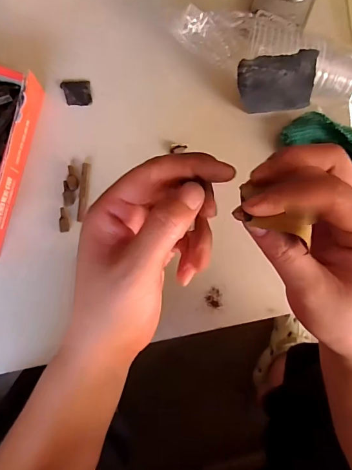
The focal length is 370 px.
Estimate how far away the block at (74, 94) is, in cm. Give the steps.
Endpoints: (60, 89), (91, 89)
Real size ≈ 3.7 cm
Size in pixels = 91 - 60 = 31 px
Distance = focal length · real size / size in pixels = 370 · 3.7 / 31 = 44.2 cm
